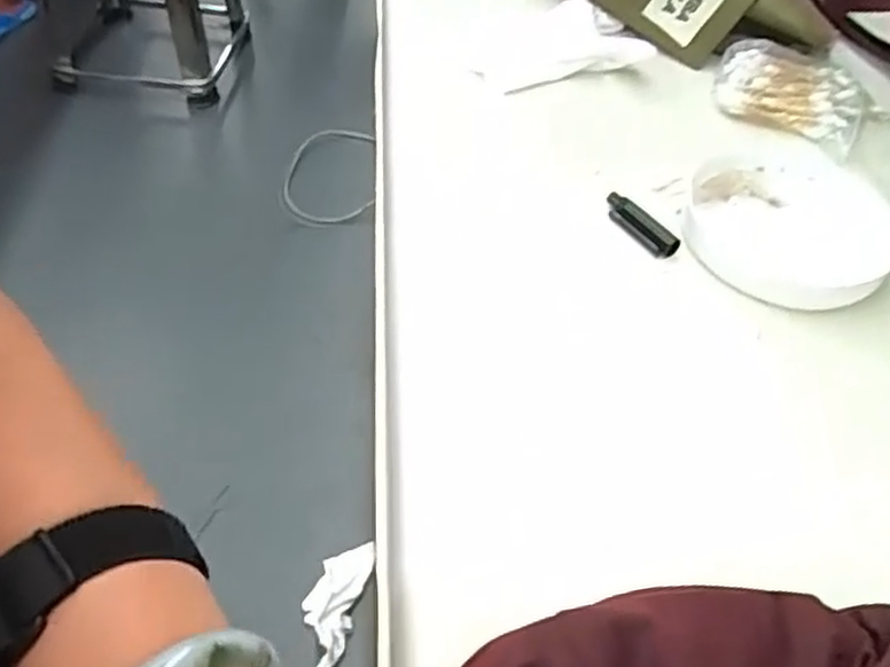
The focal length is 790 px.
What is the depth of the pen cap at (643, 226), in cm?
43.5
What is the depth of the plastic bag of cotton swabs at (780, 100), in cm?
52.8
